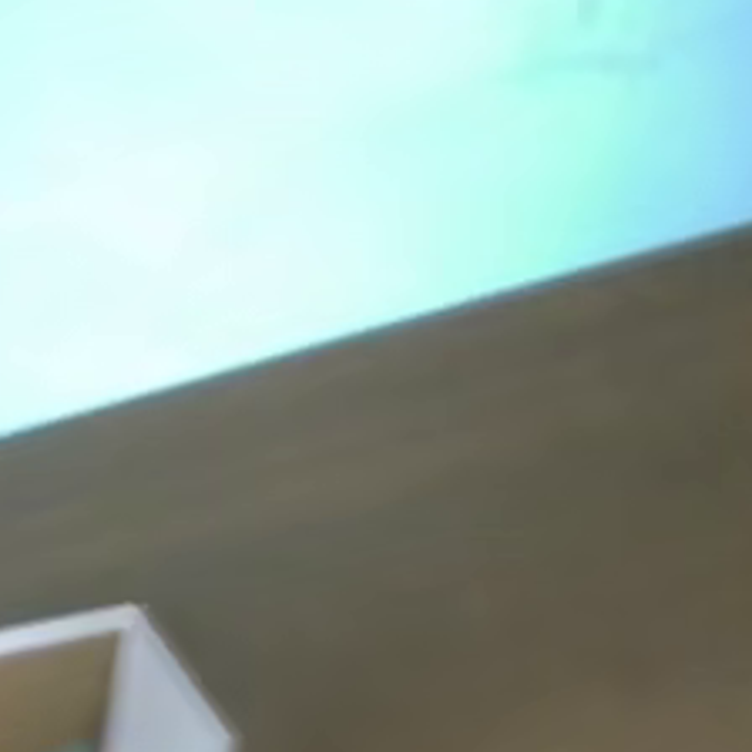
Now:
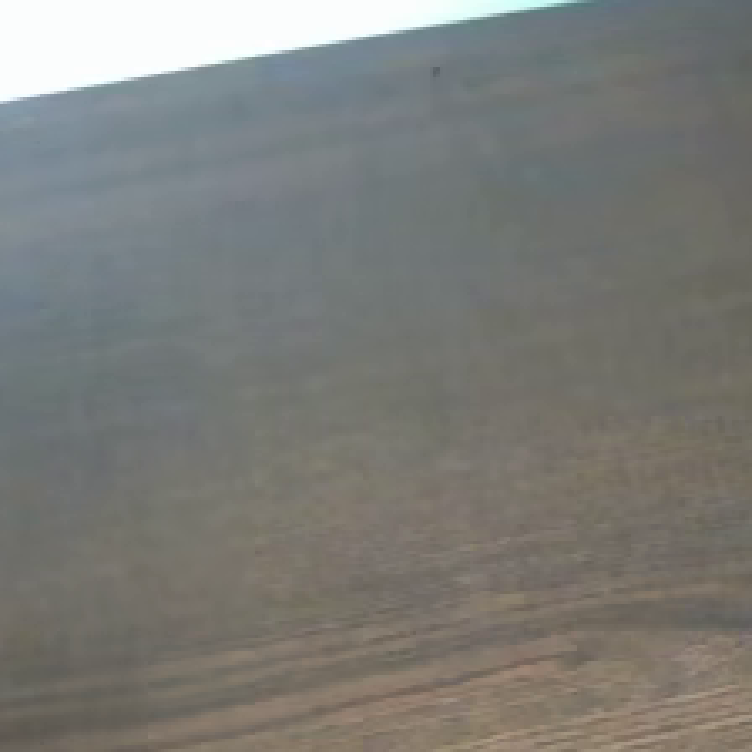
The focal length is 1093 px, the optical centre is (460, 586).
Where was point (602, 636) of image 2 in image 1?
out of view
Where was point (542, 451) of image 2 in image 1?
[713, 705]
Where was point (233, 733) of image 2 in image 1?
out of view
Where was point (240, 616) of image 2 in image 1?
out of view
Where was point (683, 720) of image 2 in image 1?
out of view
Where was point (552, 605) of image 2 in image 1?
out of view
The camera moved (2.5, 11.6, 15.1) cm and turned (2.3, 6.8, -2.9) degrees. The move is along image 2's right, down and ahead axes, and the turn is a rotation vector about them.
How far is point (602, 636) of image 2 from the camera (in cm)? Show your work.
Same point in image 1: out of view, so can't triangulate
Depth ≈ 28.3 cm
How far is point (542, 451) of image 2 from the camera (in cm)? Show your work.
Same point in image 1: (713, 705)
Lens distortion: small
Without the rotation = (713, 705) rotated by (-2.3, -6.8, 2.9) degrees = (573, 756)
Disparity in y = 756 - 451 = 305 px
Pixels from centre = 756 - 586 = 170 px
Depth = (focal length · move down - pixels from centre · move ahead) / disparity = (1093 · 11.6 - 170 · 15.1) / 305 = (12678.8 - 2567) / 305 = 10111.8 / 305 = 33.2 cm
